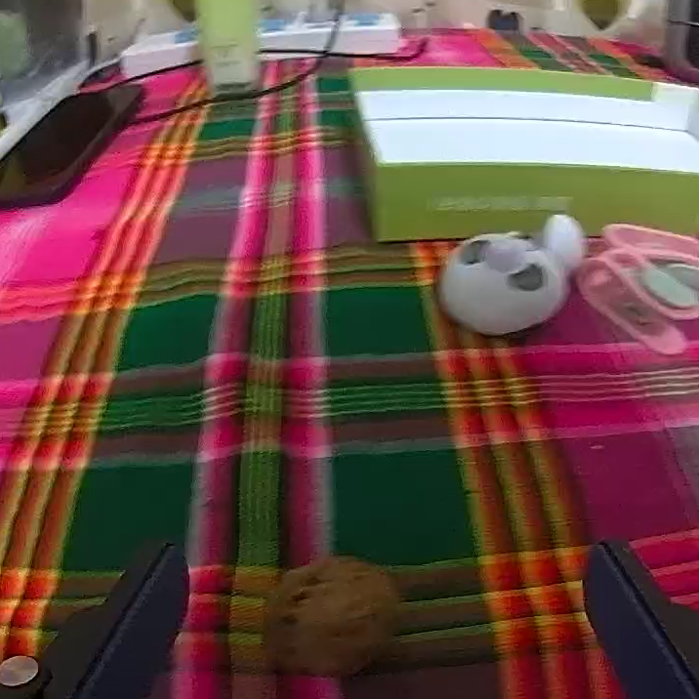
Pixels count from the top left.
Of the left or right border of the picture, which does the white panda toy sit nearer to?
right
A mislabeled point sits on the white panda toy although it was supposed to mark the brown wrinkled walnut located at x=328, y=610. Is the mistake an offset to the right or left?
right
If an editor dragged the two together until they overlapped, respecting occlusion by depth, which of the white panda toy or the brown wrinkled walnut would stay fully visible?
the brown wrinkled walnut
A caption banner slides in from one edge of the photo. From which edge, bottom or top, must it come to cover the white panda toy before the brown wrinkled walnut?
top
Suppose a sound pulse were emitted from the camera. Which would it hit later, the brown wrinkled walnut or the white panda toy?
the white panda toy
